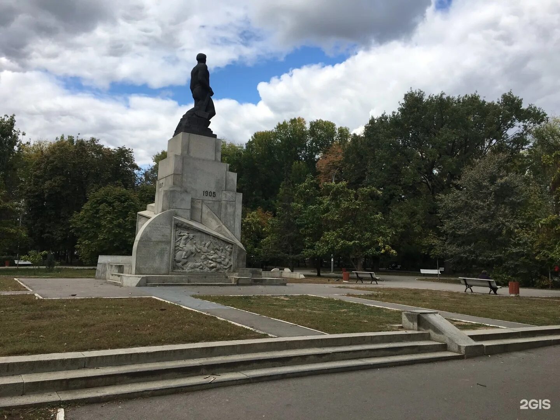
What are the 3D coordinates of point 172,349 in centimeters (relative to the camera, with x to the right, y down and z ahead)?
(-148, 194, 606)

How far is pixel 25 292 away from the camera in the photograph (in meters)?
12.5

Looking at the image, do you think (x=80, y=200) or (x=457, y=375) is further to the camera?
(x=80, y=200)

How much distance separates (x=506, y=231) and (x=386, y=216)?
37.4ft

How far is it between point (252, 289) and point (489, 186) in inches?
850

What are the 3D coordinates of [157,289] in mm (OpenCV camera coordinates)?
(-4133, 2674, 14781)

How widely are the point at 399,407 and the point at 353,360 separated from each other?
1925 millimetres

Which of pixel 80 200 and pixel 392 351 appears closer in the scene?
pixel 392 351

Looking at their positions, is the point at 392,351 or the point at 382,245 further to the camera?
the point at 382,245

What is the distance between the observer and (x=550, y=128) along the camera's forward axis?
38250 millimetres

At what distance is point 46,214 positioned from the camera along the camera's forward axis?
4222 cm

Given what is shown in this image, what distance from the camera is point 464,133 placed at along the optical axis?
38438 mm

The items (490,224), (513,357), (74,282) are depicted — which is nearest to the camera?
(513,357)

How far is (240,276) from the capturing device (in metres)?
18.4

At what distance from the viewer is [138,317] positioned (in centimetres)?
848

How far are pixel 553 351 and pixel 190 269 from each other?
12691 millimetres

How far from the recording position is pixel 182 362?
594 centimetres

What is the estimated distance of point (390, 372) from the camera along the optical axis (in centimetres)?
669

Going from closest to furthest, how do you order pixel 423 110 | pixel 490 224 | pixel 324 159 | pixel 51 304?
pixel 51 304 → pixel 490 224 → pixel 423 110 → pixel 324 159

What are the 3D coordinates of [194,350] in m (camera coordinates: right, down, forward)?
(-1.22, 1.99, 6.22)

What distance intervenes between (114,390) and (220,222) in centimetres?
1428

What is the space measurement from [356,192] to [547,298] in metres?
18.2

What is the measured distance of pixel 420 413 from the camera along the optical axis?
196 inches
